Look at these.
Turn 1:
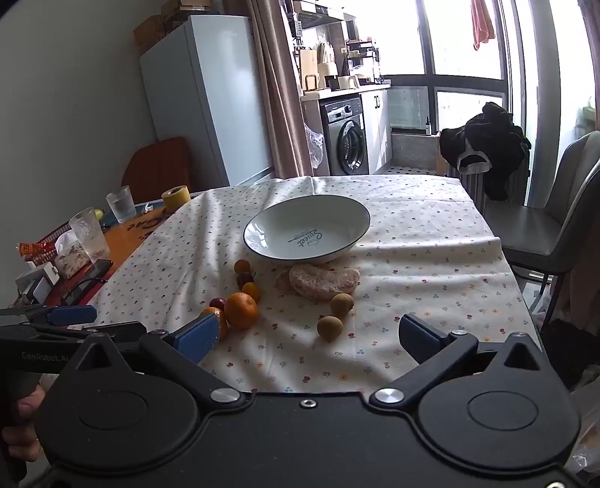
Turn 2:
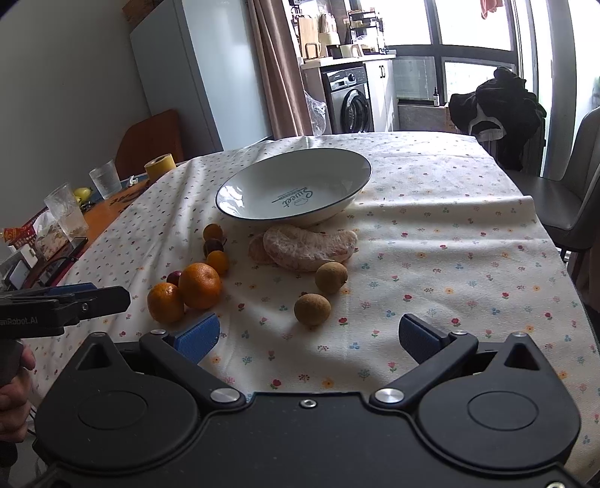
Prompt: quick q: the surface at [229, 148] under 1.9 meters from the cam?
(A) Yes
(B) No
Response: A

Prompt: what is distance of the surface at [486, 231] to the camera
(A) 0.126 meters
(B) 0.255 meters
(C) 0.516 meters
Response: B

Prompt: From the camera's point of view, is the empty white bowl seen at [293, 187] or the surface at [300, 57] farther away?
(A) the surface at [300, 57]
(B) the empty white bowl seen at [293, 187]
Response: A

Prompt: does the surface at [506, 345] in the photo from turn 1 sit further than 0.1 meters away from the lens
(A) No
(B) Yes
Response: A

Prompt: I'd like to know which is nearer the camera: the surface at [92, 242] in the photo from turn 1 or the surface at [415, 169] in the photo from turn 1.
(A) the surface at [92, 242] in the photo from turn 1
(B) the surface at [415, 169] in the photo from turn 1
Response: A

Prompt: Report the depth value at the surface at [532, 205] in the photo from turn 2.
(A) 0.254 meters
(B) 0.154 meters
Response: A

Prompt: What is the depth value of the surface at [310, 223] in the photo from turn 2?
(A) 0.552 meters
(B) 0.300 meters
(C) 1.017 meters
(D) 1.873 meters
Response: B

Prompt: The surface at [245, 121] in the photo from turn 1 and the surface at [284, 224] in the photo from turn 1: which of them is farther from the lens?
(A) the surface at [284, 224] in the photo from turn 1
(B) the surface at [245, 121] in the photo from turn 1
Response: B

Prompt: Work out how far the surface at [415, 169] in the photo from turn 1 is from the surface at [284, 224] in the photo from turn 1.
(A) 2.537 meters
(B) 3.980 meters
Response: A

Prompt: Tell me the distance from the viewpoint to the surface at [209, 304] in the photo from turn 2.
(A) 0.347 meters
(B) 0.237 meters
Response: B

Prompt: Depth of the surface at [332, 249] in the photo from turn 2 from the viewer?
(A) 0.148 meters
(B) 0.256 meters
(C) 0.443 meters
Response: B

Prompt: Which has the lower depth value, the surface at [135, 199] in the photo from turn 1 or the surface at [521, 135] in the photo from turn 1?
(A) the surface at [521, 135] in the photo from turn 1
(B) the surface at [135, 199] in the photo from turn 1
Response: A

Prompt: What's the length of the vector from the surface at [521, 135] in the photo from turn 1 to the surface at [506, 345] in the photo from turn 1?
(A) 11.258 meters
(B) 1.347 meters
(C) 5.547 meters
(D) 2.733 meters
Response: B

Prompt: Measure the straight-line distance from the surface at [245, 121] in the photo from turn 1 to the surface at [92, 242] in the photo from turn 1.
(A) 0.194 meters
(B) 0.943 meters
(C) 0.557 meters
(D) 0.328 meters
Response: B

